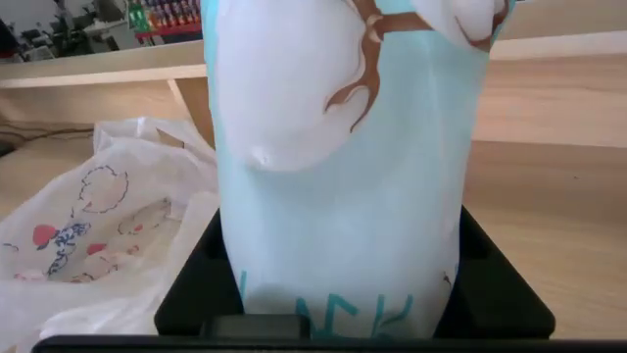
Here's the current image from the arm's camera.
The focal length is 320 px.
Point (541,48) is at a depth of 0.27 m.
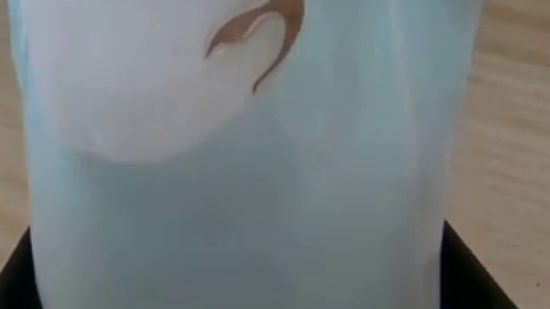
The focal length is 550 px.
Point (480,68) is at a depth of 0.17 m.
